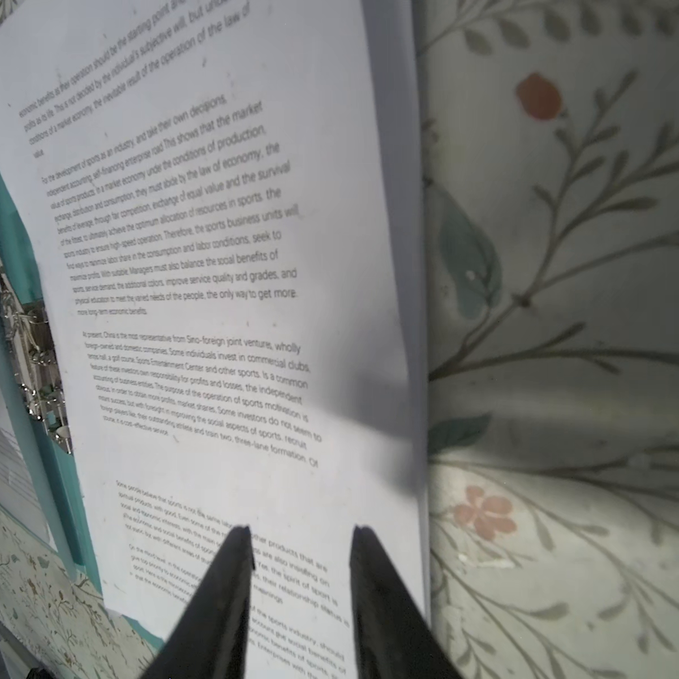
Q1. can u tell if the metal clip near <29, 335> is left or right of gripper
(A) left (B) right
A1. A

Q2. The metal clip near <29, 335> — how far ahead of the fingertips along the approach axis?
(A) 0.13 m (B) 0.19 m
A2. A

